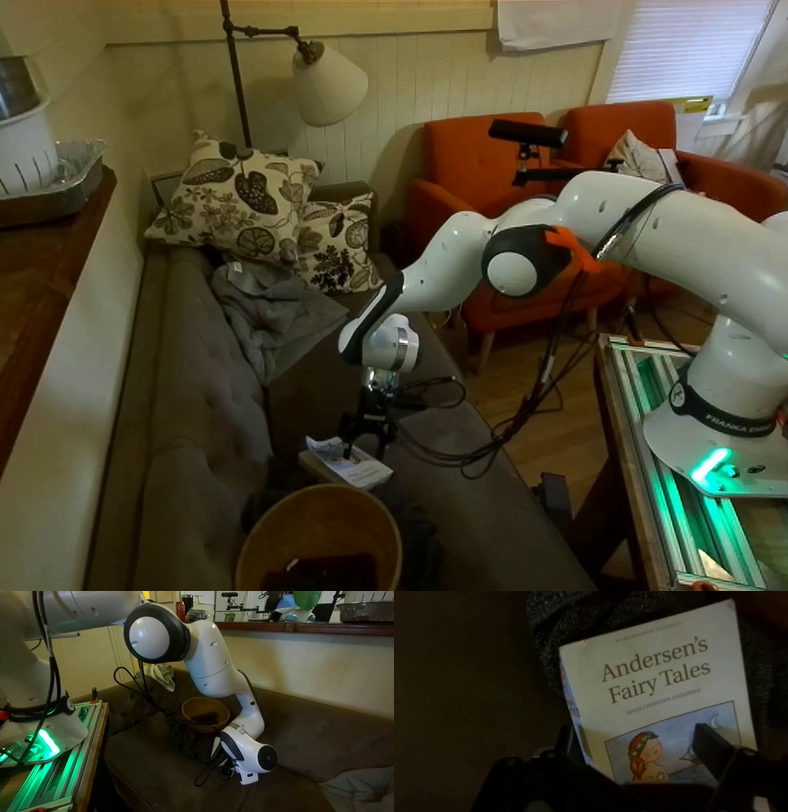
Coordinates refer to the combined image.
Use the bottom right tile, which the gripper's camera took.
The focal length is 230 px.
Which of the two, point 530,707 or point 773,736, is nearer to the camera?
point 530,707

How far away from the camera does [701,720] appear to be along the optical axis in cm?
17.3

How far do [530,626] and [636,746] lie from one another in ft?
0.373

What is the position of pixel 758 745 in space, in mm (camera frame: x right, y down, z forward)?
(147, 38, 200)

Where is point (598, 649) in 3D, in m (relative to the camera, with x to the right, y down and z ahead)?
(0.004, -0.036, 0.154)

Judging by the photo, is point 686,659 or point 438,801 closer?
point 438,801

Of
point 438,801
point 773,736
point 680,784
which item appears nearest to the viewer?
point 680,784

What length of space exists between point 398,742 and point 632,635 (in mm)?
159

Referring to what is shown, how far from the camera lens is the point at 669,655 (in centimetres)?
16.3

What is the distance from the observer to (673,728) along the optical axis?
172 mm

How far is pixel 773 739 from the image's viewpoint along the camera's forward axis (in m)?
0.267

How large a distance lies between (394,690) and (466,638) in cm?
5.2

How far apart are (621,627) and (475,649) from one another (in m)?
0.103

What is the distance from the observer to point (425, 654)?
0.468ft

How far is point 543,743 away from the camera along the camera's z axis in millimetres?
173

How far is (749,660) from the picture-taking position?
18.2 cm

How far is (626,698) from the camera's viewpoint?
16.3 centimetres

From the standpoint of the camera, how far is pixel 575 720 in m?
0.169

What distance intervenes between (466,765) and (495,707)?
4.1 centimetres

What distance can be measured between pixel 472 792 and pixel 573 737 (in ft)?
0.253

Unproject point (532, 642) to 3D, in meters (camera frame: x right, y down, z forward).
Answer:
(-0.047, -0.046, 0.174)

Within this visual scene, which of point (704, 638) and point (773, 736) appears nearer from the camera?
point (704, 638)

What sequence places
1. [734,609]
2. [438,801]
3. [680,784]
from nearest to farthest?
[680,784]
[438,801]
[734,609]
